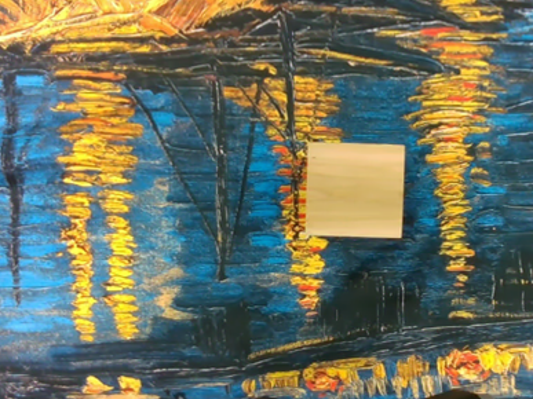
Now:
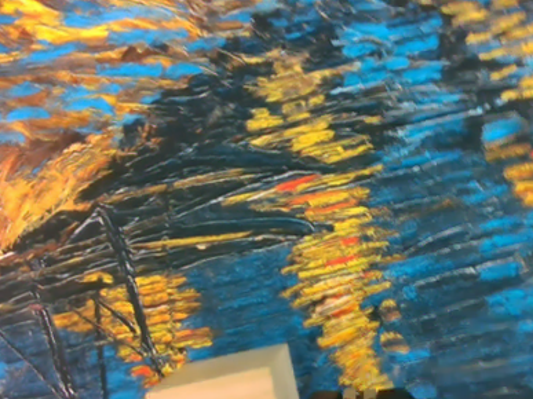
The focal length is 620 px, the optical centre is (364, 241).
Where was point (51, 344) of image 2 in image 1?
[215, 110]
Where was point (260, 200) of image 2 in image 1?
[406, 38]
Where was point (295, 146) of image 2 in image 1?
[443, 2]
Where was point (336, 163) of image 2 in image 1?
[473, 23]
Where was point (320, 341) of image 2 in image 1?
[427, 157]
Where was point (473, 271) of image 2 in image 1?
out of view
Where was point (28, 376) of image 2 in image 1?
[189, 130]
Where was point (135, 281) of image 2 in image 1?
[293, 78]
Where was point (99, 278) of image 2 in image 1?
[266, 68]
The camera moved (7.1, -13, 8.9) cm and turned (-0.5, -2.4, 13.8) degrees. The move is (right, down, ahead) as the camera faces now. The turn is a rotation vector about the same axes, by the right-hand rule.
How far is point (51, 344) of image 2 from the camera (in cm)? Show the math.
Match in image 1: (215, 110)
Lens distortion: small
Corrected for the turn = (215, 110) rotated by (0.5, 2.4, -13.8) degrees = (215, 142)
Shift in y = 142 - 344 = -202 px
Pixels from centre = 142 - 241 = -99 px
Depth = (focal length · move down - pixels from centre · move ahead) / shift = (620 · (-13) - (-99) · 8.9) / (-202) = (-8060 - (-881.1)) / (-202) = -7178.9 / (-202) = 35.5 cm
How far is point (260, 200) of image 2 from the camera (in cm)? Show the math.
Match in image 1: (406, 38)
Lens distortion: small
Corrected for the turn = (406, 38) rotated by (0.5, 2.4, -13.8) degrees = (381, 24)
Shift in y = 24 - 200 = -176 px
Pixels from centre = 24 - 241 = -217 px
Depth = (focal length · move down - pixels from centre · move ahead) / shift = (620 · (-13) - (-217) · 8.9) / (-176) = (-8060 - (-1931.3)) / (-176) = -6128.7 / (-176) = 34.8 cm
